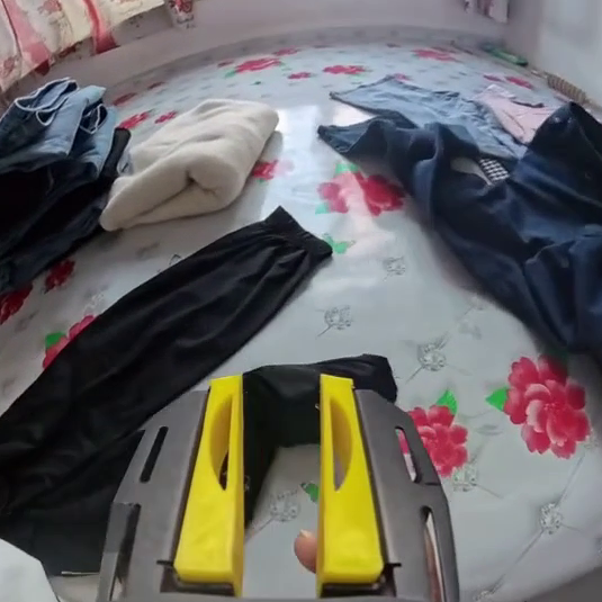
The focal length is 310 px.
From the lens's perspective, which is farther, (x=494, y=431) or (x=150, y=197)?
(x=150, y=197)

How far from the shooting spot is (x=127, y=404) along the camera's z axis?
36.1 cm

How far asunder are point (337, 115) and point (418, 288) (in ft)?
1.919

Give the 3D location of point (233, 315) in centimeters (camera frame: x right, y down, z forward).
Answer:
(-8.9, 1.8, 41.5)

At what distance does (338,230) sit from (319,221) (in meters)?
0.038

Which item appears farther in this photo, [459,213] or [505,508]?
[459,213]

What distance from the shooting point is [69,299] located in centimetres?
50.3

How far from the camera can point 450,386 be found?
1.126 feet

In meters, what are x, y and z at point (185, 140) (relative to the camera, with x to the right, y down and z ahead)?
(-0.208, -0.318, 0.558)

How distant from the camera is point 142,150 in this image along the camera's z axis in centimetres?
58.2

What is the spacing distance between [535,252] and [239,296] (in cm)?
43.1

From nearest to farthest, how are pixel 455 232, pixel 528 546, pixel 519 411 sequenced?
pixel 528 546, pixel 519 411, pixel 455 232

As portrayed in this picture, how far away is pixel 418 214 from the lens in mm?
518

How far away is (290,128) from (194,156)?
0.360 metres

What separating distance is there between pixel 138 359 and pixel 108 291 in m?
0.183

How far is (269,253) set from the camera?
1.536 feet

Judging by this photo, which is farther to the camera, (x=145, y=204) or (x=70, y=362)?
(x=145, y=204)

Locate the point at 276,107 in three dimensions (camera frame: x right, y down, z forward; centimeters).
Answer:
(-5.5, -55.9, 84.4)

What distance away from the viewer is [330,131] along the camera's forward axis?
68.5cm

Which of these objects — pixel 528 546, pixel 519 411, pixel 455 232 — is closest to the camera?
pixel 528 546

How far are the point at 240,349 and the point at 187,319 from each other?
9.1 centimetres

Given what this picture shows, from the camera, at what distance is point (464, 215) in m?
0.436

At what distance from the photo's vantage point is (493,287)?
403 millimetres
